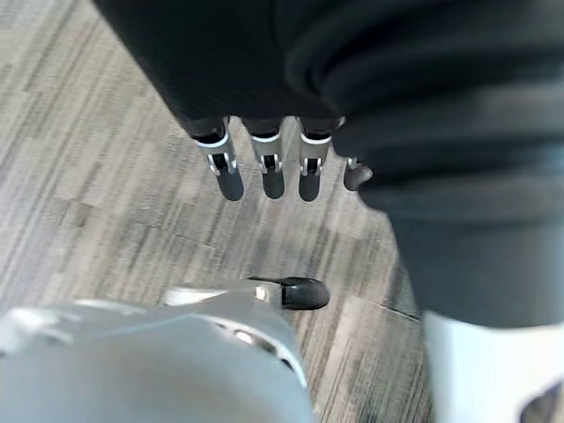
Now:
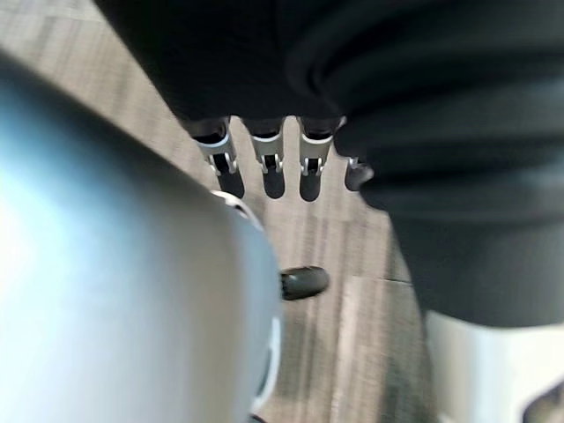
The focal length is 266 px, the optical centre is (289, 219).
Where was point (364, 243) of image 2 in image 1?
[372, 268]
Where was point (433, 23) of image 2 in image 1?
on the gripper
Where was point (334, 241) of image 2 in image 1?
[343, 260]
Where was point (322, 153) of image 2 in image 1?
on the gripper
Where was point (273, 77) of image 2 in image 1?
on the gripper
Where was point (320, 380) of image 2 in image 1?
hidden
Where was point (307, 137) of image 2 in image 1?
on the gripper
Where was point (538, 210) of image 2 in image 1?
on the gripper
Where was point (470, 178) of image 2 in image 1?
on the gripper
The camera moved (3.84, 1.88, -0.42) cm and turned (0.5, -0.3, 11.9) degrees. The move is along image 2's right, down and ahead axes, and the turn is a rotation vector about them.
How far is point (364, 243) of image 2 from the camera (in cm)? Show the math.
In image 1: (372, 268)
Lens distortion: small
Without the rotation = (372, 268) rotated by (-0.5, 0.3, -11.9) degrees = (382, 252)
Parallax in x = 382 - 364 = 18 px
Pixels from centre = 382 - 289 = 93 px
Depth = (focal length * move right - pixels from centre * move ahead) / parallax = (266 * 3.84 - 93 * (-0.42)) / 18 = (1021.44 - (-39.06)) / 18 = 1060.5 / 18 = 58.9 cm
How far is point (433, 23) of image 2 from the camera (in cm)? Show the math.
In image 1: it moves with the camera, so can't triangulate
Depth ~ 4.4 cm
